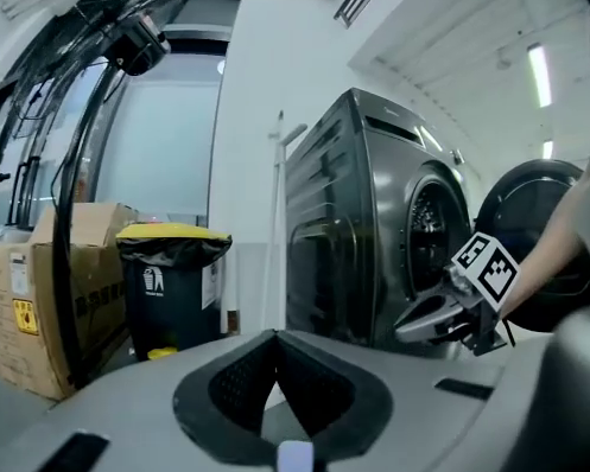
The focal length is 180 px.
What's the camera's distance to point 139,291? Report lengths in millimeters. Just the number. 495
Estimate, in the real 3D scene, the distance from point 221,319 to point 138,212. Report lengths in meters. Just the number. 0.80
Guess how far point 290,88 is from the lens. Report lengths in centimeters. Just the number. 119
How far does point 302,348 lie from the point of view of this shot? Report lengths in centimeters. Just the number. 9
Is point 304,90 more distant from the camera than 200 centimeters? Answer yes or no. No.
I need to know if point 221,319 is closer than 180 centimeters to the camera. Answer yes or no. Yes.
